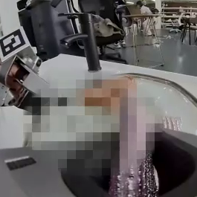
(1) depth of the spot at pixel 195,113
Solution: 14.7 cm
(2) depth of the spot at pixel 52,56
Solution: 145.2 cm
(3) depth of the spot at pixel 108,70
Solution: 35.2 cm
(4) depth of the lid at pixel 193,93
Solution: 17.1 cm
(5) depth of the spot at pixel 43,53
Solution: 150.2 cm
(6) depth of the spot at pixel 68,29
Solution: 134.3 cm
